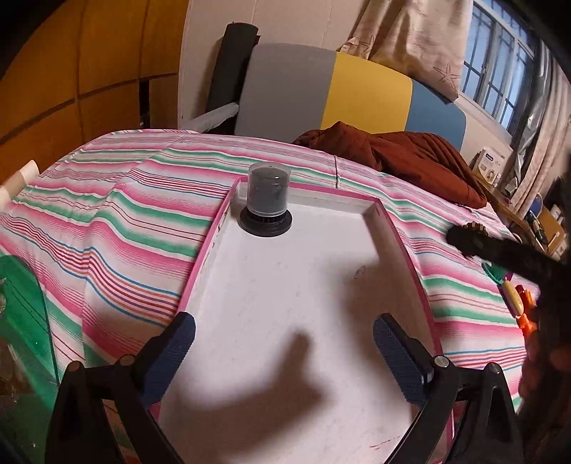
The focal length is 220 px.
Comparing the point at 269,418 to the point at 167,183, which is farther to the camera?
the point at 167,183

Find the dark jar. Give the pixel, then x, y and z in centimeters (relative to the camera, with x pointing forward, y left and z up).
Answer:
(267, 203), at (21.3, 1.6, 4.5)

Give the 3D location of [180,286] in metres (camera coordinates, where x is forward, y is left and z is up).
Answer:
(0.173, 0.089, -0.032)

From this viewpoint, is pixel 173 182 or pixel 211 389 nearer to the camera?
pixel 211 389

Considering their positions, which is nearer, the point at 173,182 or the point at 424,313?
the point at 424,313

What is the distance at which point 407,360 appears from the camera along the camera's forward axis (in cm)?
7.1

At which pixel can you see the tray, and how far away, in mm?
[400, 251], 205 mm

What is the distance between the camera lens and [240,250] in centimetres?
21.0

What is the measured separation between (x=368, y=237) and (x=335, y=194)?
0.069 m

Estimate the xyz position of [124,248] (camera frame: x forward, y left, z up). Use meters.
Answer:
(0.189, 0.170, 0.002)

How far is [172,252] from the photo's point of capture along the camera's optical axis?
19.9 cm

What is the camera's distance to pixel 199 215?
243 millimetres

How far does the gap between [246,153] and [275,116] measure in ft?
2.017

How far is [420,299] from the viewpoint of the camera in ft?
0.531

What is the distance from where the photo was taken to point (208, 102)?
35.07 inches

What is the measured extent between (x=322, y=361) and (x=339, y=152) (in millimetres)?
443

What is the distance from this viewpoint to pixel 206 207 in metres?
0.255

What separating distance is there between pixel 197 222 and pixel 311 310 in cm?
15.7

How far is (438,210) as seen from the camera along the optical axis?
15.01 inches
